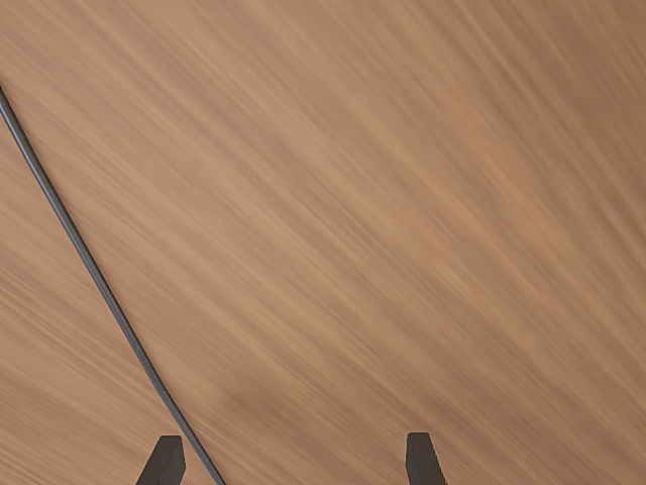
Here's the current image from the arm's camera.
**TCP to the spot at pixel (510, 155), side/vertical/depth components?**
2.5 in right, 3.6 in up, 0.7 in forward

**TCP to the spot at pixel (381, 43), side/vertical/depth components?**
1.0 in right, 4.7 in up, 0.6 in forward

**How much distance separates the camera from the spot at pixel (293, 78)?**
Around 4.1 in

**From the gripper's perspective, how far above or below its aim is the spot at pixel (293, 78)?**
4.4 in up

